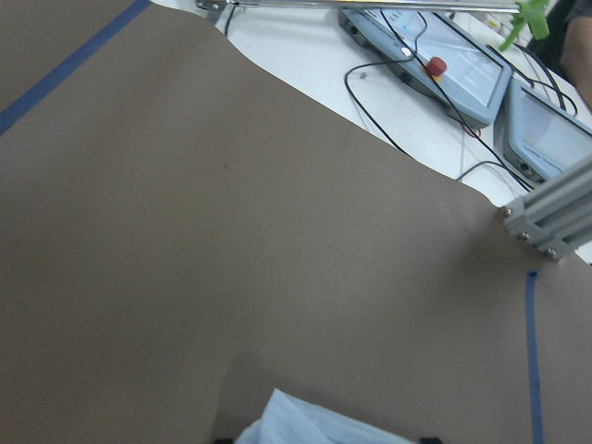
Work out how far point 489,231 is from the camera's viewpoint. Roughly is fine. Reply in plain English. The depth of point 489,231 is 390 mm.
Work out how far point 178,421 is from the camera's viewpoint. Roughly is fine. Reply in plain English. The depth of point 178,421 is 210 mm.
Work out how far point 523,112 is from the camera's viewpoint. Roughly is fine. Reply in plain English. The depth of point 523,112 is 722 mm.
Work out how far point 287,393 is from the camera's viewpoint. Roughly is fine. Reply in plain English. The depth of point 287,393 is 239 mm.
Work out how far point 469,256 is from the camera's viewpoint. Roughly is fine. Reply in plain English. The depth of point 469,256 is 362 mm.
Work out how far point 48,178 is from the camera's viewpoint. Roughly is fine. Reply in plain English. The depth of point 48,178 is 241 mm.
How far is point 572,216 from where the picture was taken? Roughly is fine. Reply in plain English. The distance from the camera to point 572,216 is 359 mm.
